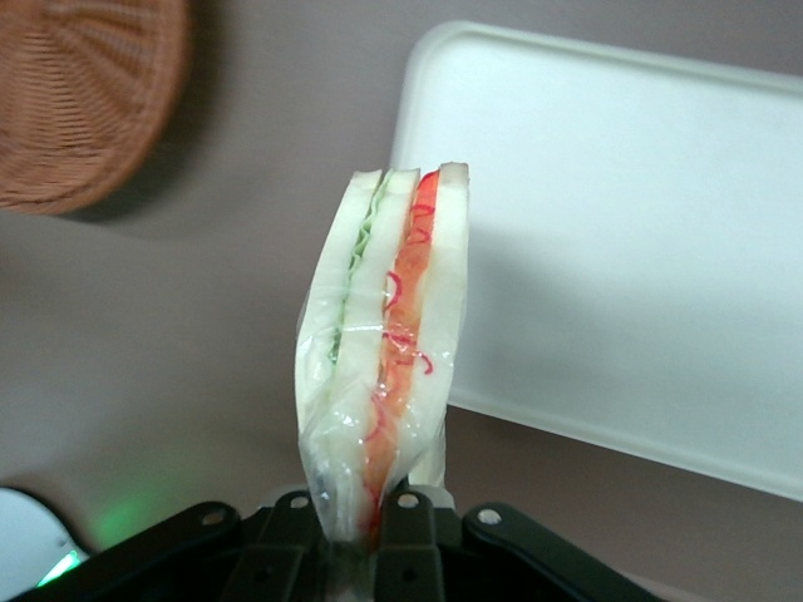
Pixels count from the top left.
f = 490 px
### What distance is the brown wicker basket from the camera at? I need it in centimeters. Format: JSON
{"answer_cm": 36.6}

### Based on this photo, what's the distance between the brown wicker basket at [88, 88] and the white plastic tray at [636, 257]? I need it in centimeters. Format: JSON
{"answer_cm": 42.1}

